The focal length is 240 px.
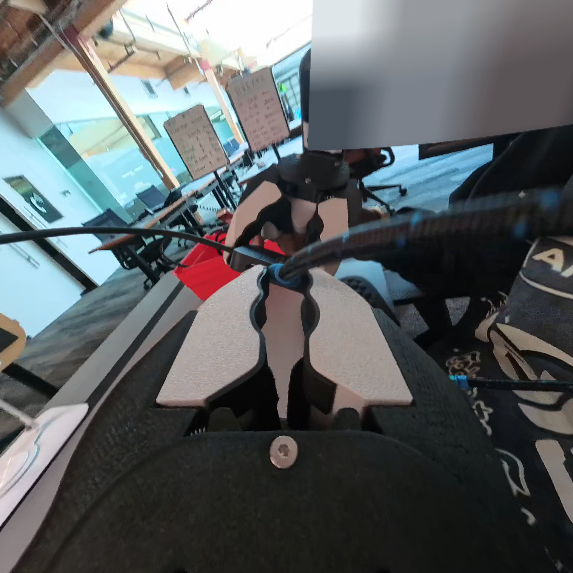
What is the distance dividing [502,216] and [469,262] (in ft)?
1.04

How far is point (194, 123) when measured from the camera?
1343mm

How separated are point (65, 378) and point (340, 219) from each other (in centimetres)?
300.9

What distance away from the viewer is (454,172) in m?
2.19

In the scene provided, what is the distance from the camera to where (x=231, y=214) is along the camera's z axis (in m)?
0.59

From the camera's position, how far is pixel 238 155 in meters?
4.58

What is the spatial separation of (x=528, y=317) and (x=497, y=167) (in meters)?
0.19

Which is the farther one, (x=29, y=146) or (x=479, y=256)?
(x=29, y=146)

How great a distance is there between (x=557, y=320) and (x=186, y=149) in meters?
1.66

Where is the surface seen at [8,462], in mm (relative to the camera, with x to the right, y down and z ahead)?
(-489, 309, 423)

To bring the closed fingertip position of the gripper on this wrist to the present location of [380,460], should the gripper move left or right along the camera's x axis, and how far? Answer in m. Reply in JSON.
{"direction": "right", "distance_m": 0.019}

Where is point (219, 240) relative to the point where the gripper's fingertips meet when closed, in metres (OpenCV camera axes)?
(-0.184, -0.119, 0.522)

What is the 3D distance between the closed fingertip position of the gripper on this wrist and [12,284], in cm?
529.8

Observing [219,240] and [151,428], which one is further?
[219,240]

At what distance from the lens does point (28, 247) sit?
382.6 centimetres

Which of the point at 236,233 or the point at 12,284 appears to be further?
the point at 12,284

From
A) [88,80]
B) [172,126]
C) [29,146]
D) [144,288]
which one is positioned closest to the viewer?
[172,126]

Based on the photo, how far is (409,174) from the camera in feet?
8.42

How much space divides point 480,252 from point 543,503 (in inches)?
9.69

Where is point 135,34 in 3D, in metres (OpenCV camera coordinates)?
(-2.629, -4.375, 4.173)

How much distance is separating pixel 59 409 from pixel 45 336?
13.742 ft

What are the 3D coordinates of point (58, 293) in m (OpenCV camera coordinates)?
(-3.828, 0.118, 4.044)

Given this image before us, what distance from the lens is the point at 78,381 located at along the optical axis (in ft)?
1.84

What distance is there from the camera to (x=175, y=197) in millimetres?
2742

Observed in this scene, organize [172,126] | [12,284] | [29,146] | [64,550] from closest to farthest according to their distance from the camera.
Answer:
[64,550], [172,126], [12,284], [29,146]

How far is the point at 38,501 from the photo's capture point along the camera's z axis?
1.115 ft

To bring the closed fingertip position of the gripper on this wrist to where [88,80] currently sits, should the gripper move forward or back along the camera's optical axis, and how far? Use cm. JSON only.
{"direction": "forward", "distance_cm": 456.7}
